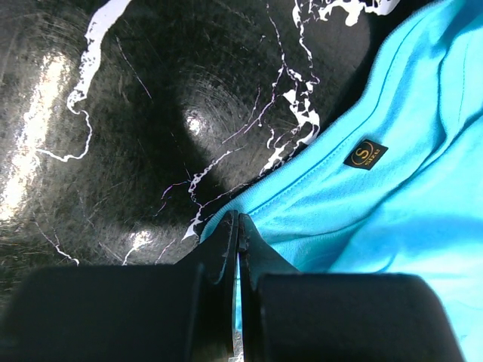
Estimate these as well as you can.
What's the small label at (367, 152)'s width (metres)? Just the number. -> 0.016
Find the distance between the deeper blue t-shirt and the camera. Report lengths in metres. Just the number. -> 0.190
